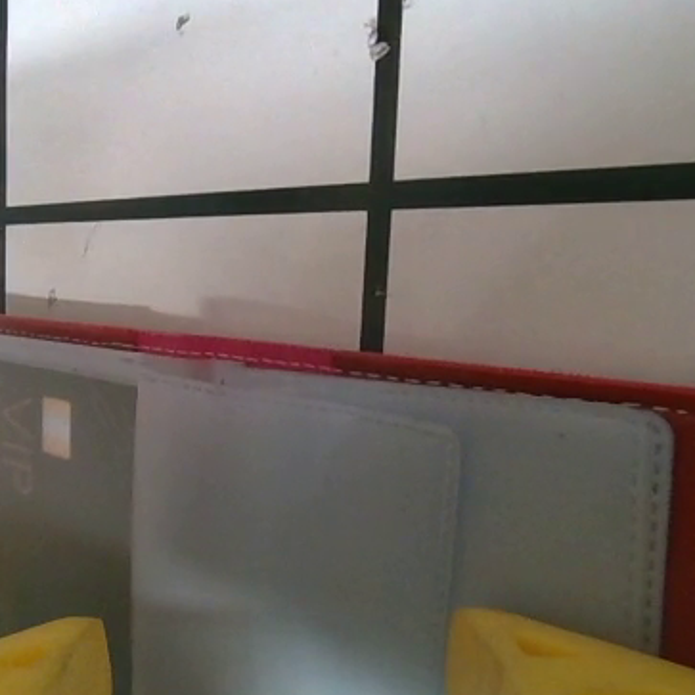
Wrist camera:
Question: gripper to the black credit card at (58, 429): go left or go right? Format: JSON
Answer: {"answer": "left"}

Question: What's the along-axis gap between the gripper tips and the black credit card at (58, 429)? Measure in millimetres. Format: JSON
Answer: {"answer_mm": 61}

